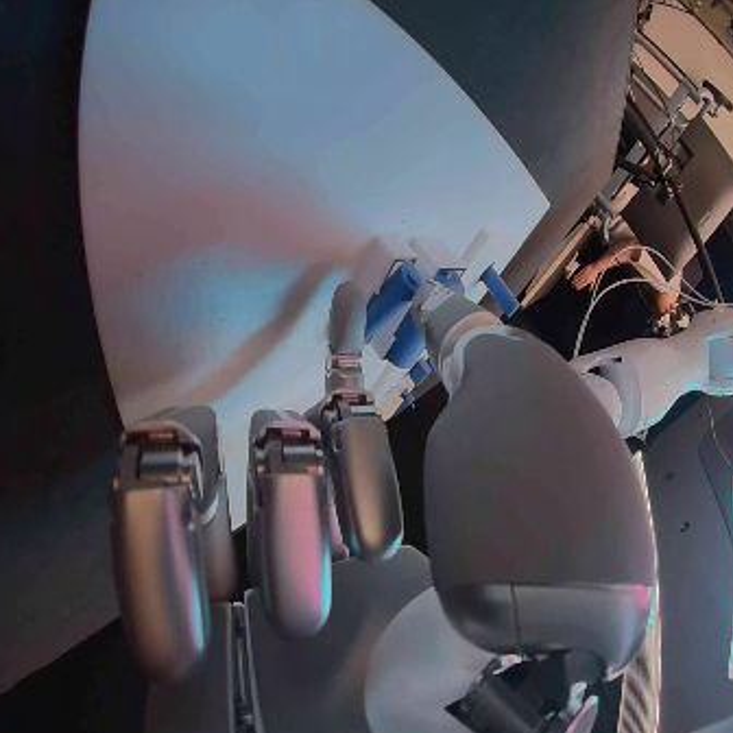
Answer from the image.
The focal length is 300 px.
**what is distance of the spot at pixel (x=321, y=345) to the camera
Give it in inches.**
~6.6in

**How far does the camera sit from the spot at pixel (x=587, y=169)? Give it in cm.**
~30.6cm

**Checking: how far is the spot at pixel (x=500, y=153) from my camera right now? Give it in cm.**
~14.4cm

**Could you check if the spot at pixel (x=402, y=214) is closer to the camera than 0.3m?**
Yes

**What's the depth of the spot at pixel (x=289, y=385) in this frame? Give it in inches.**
~6.8in

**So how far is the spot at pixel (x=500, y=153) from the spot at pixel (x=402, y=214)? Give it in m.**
~0.076m

